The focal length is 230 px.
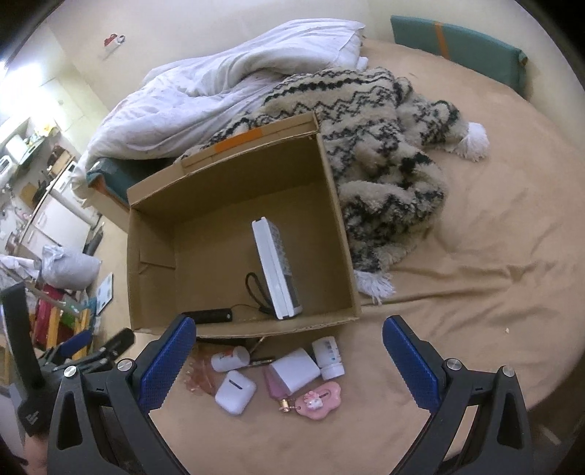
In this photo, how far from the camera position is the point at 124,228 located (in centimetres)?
89.6

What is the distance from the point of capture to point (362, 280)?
0.259 metres

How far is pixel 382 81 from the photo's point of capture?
320 mm

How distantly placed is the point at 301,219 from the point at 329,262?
71 millimetres

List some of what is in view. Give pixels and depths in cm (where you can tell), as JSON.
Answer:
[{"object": "white earbud case", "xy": [235, 392], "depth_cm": 23.2}, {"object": "white square case", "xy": [298, 369], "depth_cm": 22.2}, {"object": "white duvet", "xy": [227, 84], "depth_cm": 54.7}, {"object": "pink charm", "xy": [322, 398], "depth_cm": 20.9}, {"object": "open cardboard box", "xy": [154, 205], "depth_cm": 28.3}, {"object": "teal cushion", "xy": [457, 48]}]

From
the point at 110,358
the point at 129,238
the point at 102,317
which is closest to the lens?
the point at 110,358

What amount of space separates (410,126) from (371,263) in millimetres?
259

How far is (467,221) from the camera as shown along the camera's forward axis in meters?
0.246

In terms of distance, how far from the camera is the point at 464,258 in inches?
9.03

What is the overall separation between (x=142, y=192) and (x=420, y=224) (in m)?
0.409

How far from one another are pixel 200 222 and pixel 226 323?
17.0 cm

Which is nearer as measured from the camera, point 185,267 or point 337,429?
point 337,429

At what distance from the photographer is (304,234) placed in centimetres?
29.8

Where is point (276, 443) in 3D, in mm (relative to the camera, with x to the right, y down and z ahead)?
(-18, 226, 198)

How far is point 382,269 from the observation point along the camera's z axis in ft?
0.837

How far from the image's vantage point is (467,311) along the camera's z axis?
0.658 ft

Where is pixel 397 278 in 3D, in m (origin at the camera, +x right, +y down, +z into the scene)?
(0.131, 0.030, 0.254)

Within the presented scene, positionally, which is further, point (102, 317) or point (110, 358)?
point (102, 317)
